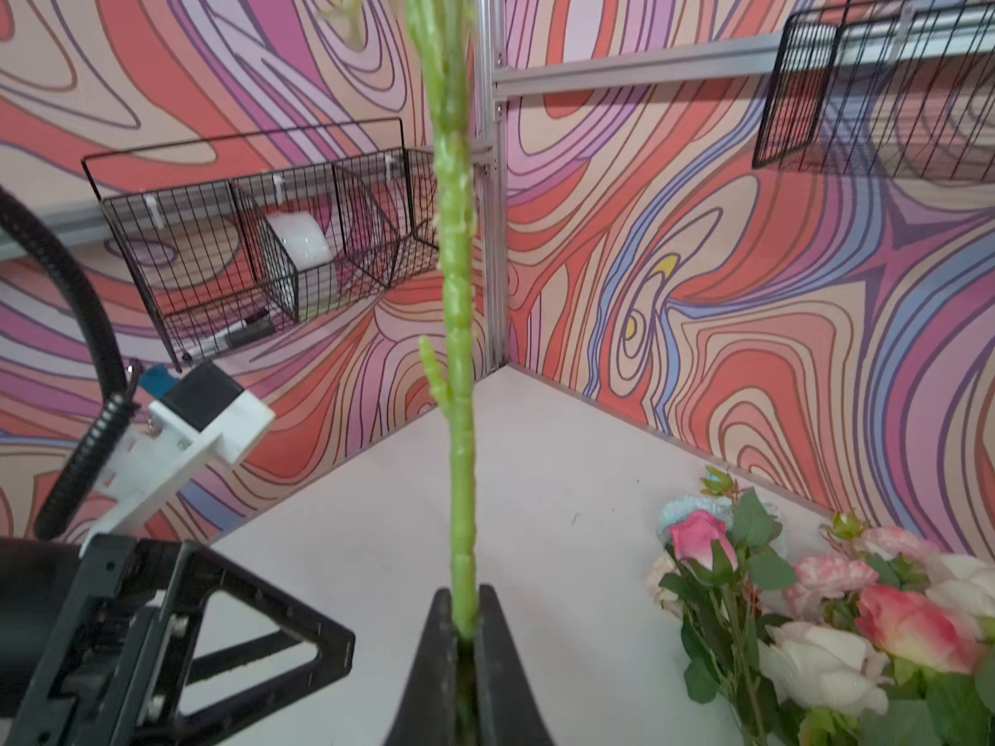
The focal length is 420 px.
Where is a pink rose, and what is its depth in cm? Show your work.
Position in the image: (903, 623)
Endpoints: (907, 659), (929, 600)
Apparent span = sqrt((929 - 907)**2 + (659 - 600)**2) = 63 px
Physical span ~ 5.1 cm
Distance from the camera = focal length * physical span / apparent span = 420 * 5.1 / 63 = 34.0 cm
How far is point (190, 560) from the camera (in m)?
0.149
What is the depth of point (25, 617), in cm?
15.2
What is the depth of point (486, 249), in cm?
78.6
